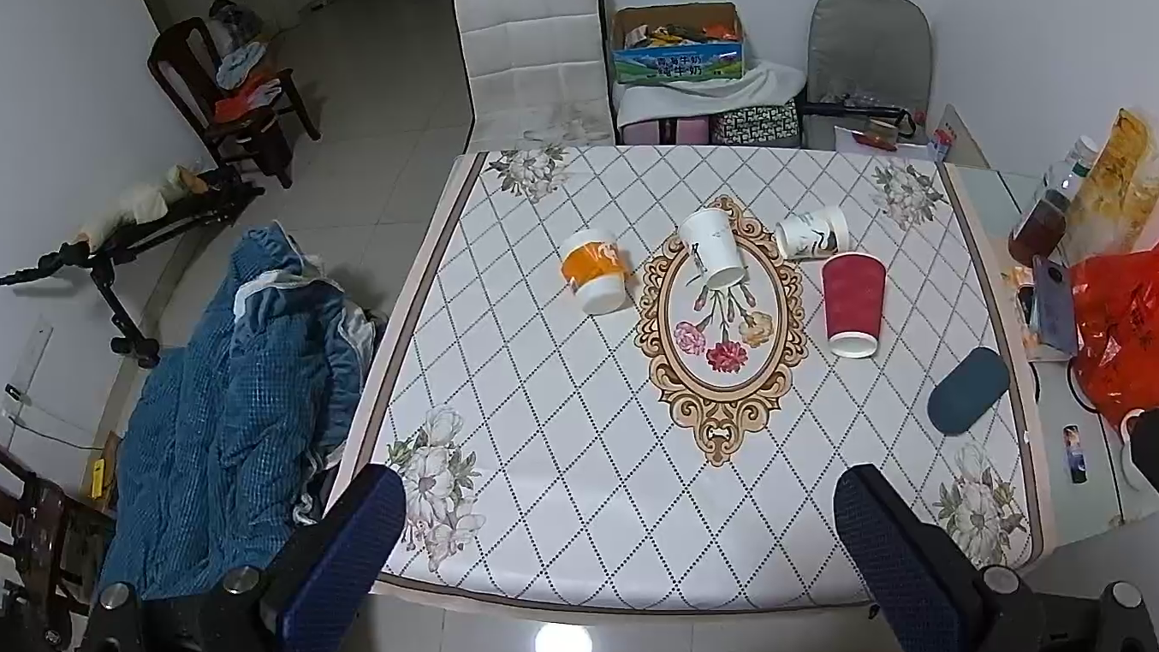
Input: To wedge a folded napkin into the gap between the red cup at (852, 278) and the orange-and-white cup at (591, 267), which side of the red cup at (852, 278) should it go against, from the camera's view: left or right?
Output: left
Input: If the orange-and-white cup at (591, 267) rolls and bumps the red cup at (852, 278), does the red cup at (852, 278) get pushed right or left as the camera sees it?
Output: right
